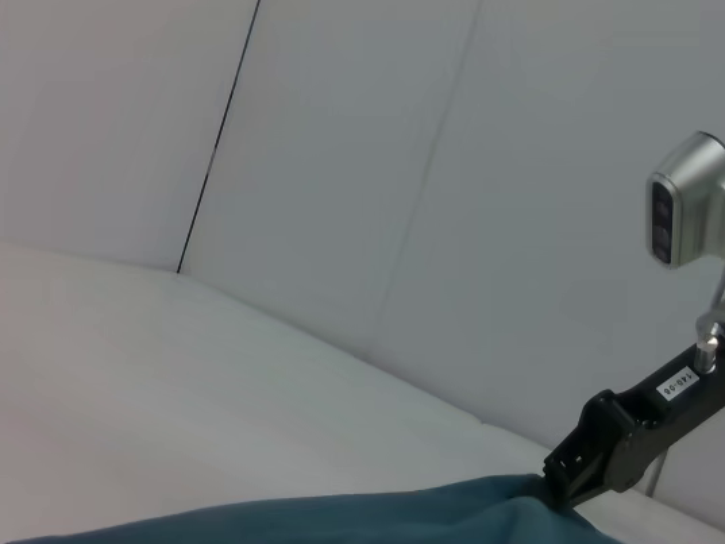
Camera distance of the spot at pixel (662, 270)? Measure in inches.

32.6

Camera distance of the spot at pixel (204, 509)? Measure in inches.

16.8

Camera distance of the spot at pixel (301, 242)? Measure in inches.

44.7

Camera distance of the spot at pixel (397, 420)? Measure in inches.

30.7

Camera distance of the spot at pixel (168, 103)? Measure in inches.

46.0

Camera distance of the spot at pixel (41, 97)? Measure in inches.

40.3

